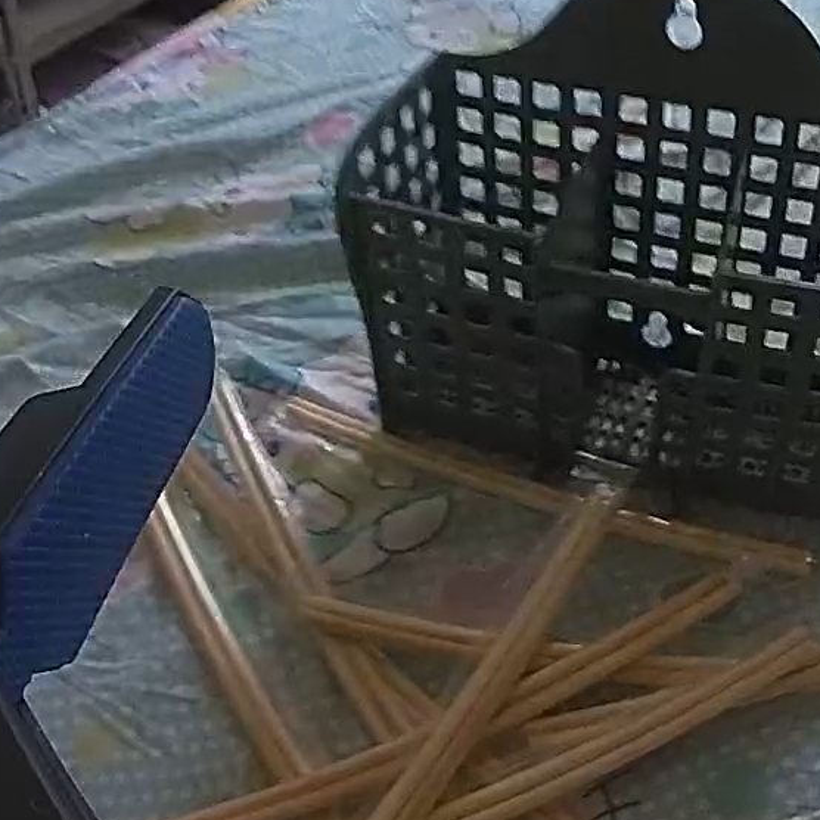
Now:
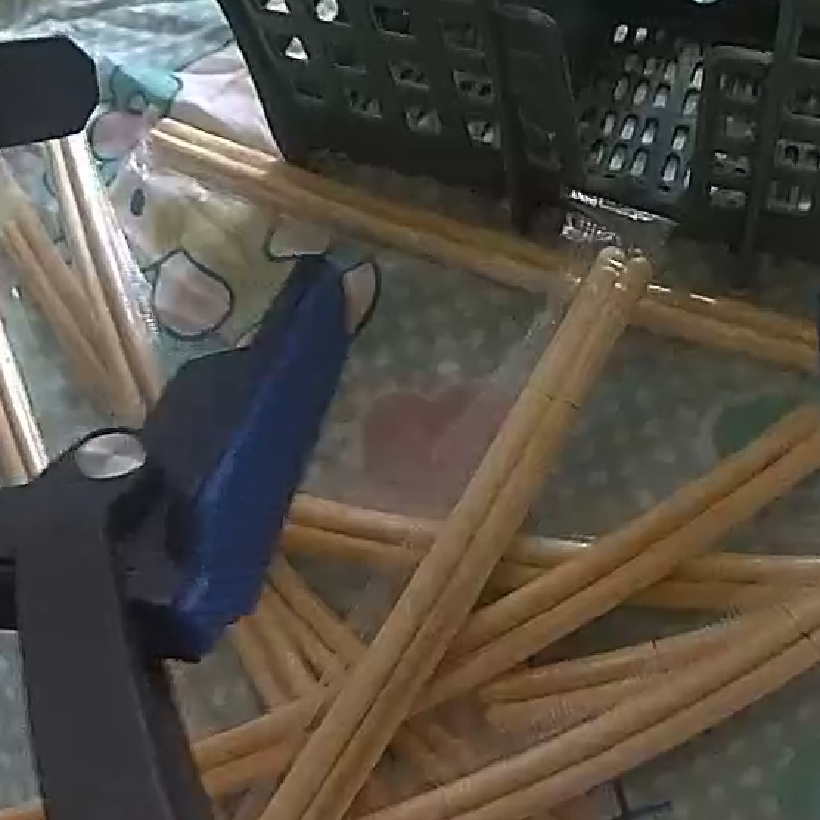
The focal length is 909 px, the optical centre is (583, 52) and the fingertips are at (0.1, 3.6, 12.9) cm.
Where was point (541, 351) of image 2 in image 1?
[555, 546]
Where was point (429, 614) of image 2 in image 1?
[486, 689]
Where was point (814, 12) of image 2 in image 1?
[720, 351]
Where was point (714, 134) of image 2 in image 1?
[663, 423]
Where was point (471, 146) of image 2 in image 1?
[514, 425]
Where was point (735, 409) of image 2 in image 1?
[674, 579]
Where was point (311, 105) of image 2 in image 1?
[408, 396]
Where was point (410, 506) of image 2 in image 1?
[476, 625]
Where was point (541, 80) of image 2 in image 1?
[566, 388]
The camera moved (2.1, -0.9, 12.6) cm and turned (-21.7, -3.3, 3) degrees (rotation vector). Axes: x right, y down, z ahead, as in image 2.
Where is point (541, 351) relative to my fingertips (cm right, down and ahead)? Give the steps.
Match in image 1: (555, 546)
Lens distortion: too large to triangulate
Estimated depth ≈ 17.3 cm
Right of the camera ≈ -0.8 cm
Down from the camera ≈ 5.9 cm
Offset = (right, down, depth) − fingertips = (-0.8, 5.9, 17.3) − (0.1, 3.6, 12.9) = (-0.9, 2.3, 4.4) cm
If I closed now, would that point be between the fingertips? no
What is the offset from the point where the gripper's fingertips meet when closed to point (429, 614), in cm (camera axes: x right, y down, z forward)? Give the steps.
Match in image 1: (486, 689)
Lens distortion: too large to triangulate
Estimated depth ≈ 13.1 cm
Right of the camera ≈ -2.6 cm
Down from the camera ≈ 9.5 cm
Offset = (right, down, depth) − fingertips = (-2.6, 9.5, 13.1) − (0.1, 3.6, 12.9) = (-2.7, 5.9, 0.2) cm
If I closed now, would that point be between the fingertips? no
